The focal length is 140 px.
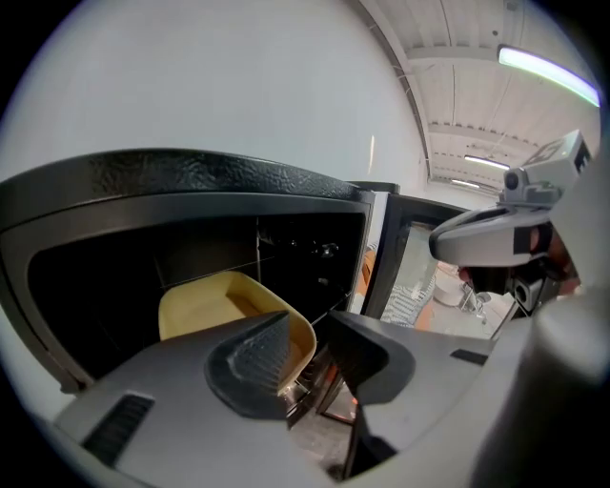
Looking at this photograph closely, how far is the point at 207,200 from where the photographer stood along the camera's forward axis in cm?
6.1

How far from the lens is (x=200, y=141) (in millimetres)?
271

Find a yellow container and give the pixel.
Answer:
[205,300]

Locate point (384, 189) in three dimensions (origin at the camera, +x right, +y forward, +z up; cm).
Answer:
(11.0, 18.7, 7.6)

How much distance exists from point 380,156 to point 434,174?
11.287 feet

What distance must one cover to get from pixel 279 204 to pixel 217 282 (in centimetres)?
16.5

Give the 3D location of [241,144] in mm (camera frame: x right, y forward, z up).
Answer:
(-193, 348, 283)

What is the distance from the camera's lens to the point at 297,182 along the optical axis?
101 mm

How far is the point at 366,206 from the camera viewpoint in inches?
8.17

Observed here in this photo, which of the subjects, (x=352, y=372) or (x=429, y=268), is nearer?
(x=352, y=372)

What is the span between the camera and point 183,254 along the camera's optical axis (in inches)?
11.50

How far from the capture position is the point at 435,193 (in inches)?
114.03

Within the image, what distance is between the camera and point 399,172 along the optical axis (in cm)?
138.2

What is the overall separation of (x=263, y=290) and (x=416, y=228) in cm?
23.6

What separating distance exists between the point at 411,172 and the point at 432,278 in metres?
2.33

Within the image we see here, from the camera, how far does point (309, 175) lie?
0.11 meters

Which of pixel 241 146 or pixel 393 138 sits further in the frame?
pixel 393 138

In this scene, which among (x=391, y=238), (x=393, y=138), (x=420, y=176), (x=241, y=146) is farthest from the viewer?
(x=420, y=176)
